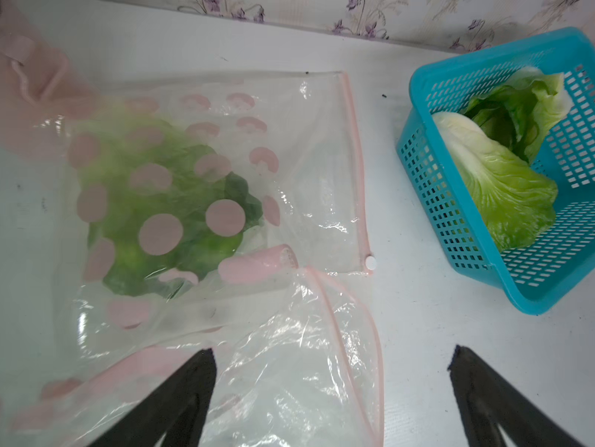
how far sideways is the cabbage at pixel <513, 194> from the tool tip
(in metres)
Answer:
Right: 0.206 m
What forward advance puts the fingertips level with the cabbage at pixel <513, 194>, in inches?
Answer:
Around 8.1 in
